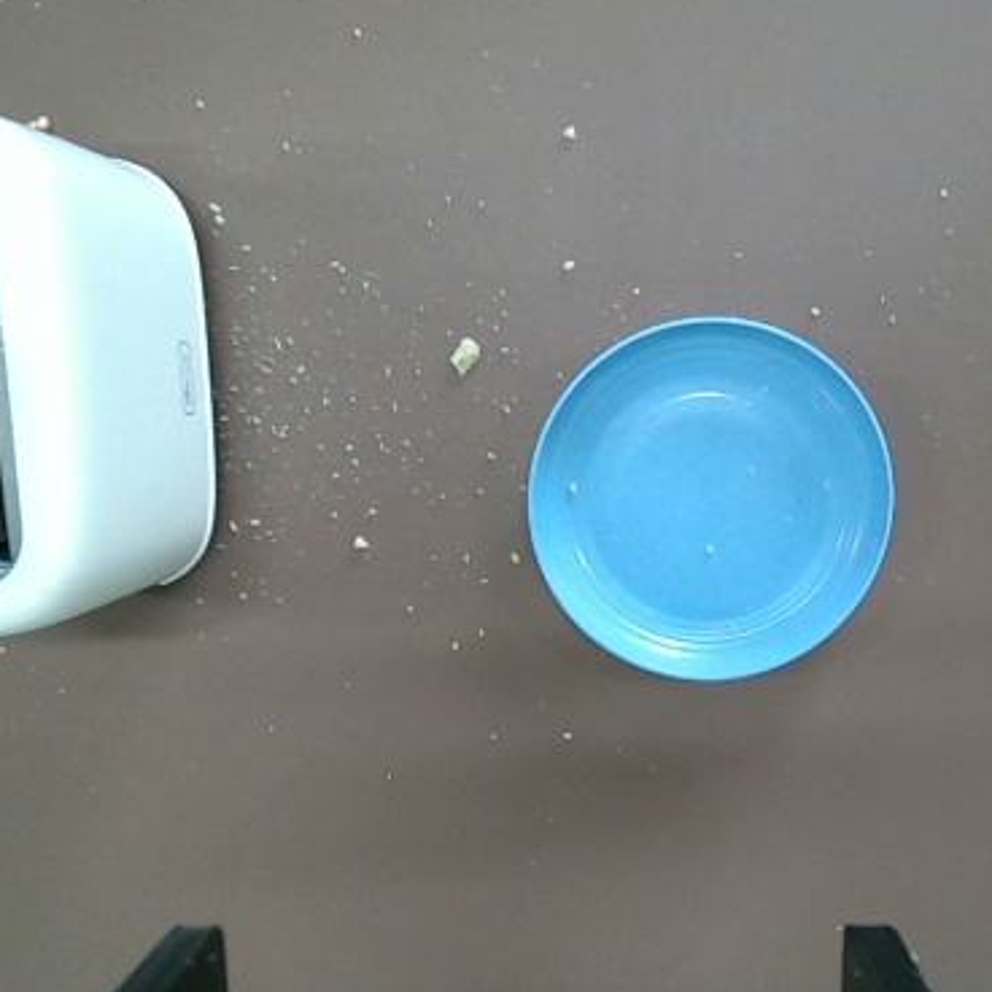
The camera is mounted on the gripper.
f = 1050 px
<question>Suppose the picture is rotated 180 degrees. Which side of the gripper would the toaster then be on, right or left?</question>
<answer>right</answer>
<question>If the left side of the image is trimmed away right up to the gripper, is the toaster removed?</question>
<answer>yes</answer>
